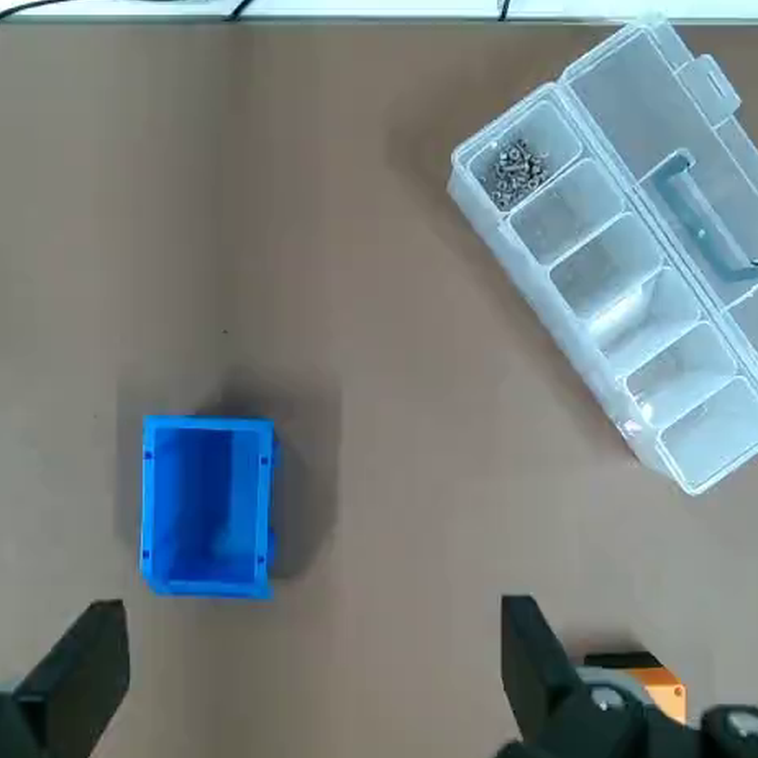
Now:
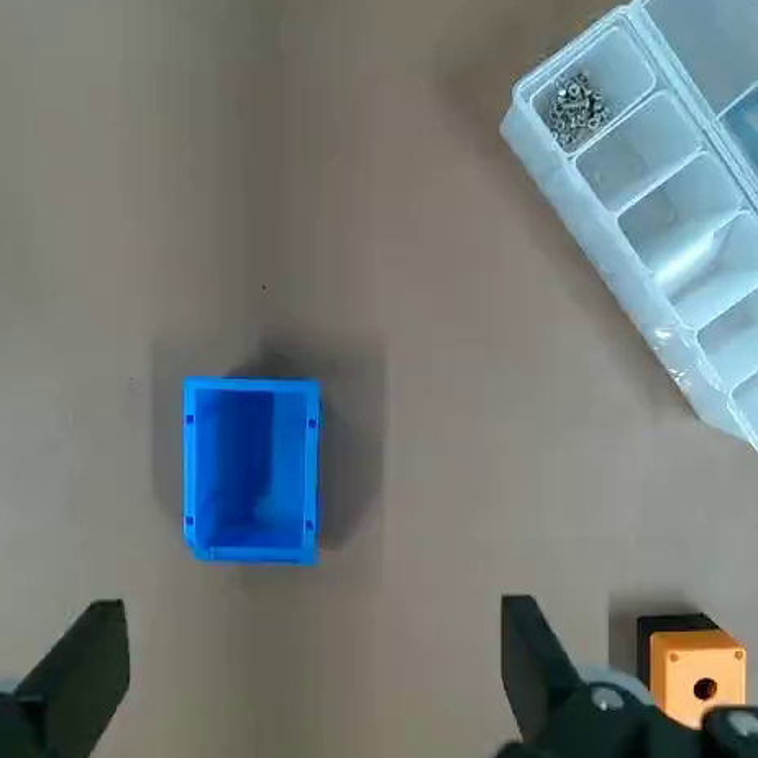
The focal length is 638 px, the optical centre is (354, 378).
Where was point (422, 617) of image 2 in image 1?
[374, 653]
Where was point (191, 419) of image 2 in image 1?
[149, 455]
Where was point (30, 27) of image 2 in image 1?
[13, 88]
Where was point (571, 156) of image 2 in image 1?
[506, 215]
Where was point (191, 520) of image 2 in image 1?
[147, 554]
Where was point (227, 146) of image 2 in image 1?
[193, 200]
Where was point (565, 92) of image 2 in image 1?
[506, 156]
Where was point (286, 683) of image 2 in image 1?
[240, 720]
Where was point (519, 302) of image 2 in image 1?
[466, 348]
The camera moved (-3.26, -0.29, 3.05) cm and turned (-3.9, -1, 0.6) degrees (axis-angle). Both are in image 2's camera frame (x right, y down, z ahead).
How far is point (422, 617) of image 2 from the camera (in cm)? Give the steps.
In image 1: (374, 653)
Lens distortion: small
Corrected for the turn = (374, 653) rotated by (3.9, 1, -0.6) degrees = (387, 603)
Disparity in x = 387 - 422 = -35 px
Pixels from centre = 387 - 354 = 33 px
Depth = (focal length * move right - pixels from centre * move ahead) / disparity = (638 * (-3.26) - 33 * 3.05) / (-35) = (-2079.88 - 100.65) / (-35) = -2180.53 / (-35) = 62.3 cm
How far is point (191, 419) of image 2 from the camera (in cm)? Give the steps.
In image 1: (149, 455)
Lens distortion: small
Corrected for the turn = (149, 455) rotated by (3.9, 1, -0.6) degrees = (163, 413)
Disparity in x = 163 - 191 = -28 px
Pixels from centre = 163 - 354 = -191 px
Depth = (focal length * move right - pixels from centre * move ahead) / disparity = (638 * (-3.26) - (-191) * 3.05) / (-28) = (-2079.88 - (-582.55)) / (-28) = -1497.33 / (-28) = 53.5 cm
